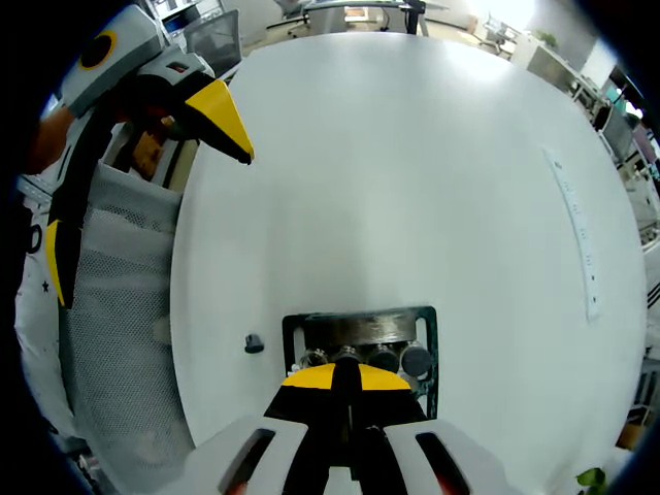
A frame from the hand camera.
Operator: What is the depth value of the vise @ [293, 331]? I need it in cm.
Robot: The image puts the vise @ [293, 331] at a depth of 18 cm.
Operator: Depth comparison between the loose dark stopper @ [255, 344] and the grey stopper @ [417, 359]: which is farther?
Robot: Between the loose dark stopper @ [255, 344] and the grey stopper @ [417, 359], the more distant from the lens is the loose dark stopper.
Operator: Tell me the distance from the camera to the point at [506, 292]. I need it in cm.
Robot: The camera is separated from the point at [506, 292] by 18 cm.
